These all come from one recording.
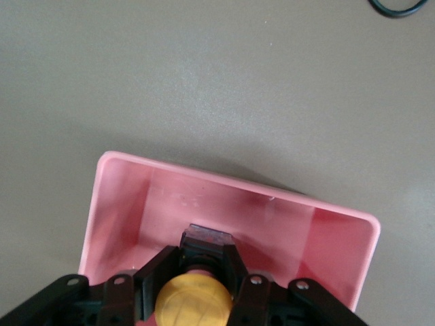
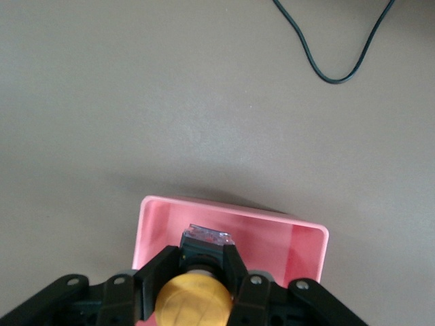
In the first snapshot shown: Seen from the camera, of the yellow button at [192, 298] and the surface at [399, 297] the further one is the surface at [399, 297].
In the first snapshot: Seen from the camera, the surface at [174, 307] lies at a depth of 4.8 inches.
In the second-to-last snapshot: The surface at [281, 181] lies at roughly 7.8 inches from the camera.
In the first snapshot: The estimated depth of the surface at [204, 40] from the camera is 7.6 inches.
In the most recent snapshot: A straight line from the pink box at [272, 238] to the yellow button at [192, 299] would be 6.2 inches long.
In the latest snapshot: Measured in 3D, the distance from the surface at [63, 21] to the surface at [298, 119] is 10.4 inches.
